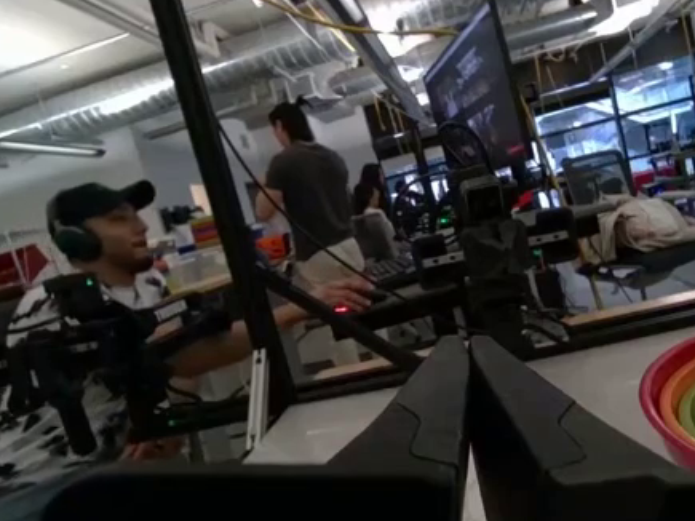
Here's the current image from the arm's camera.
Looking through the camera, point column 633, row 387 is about 53.2 cm away.
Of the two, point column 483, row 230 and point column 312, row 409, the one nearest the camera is point column 483, row 230.
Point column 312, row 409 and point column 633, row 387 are 43.5 cm apart.
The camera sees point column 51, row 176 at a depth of 469.5 cm.
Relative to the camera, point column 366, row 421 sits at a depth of 66.1 cm.
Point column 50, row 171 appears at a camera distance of 469.9 cm.
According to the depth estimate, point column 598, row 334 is 68.6 cm from the camera.
